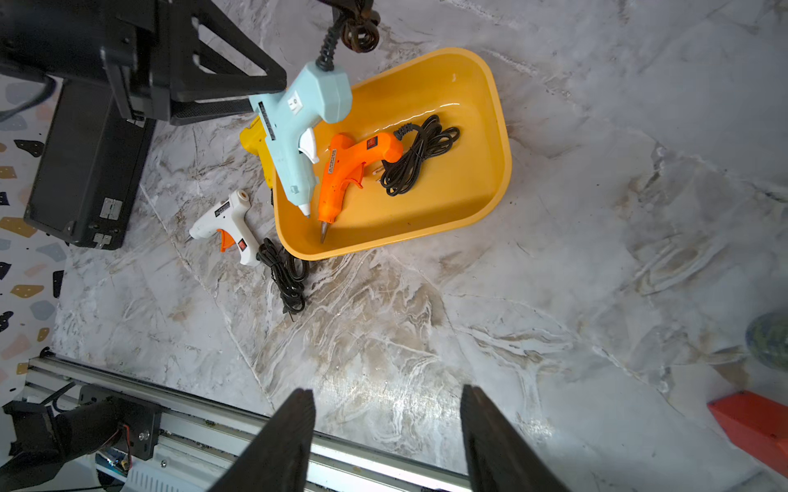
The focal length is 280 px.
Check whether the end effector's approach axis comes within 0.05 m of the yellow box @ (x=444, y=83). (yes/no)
no
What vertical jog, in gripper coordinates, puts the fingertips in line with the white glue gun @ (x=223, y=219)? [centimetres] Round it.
down 6 cm
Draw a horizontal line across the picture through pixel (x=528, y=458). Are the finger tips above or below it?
above
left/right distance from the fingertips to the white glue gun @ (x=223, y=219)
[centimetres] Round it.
left 24 cm
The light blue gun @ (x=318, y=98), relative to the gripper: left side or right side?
left
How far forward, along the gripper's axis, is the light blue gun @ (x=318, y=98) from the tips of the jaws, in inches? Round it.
5 in
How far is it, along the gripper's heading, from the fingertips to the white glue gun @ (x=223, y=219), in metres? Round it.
0.30 m
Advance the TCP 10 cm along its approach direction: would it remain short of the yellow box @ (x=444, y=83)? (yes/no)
yes
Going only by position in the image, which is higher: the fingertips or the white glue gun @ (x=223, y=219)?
the white glue gun @ (x=223, y=219)
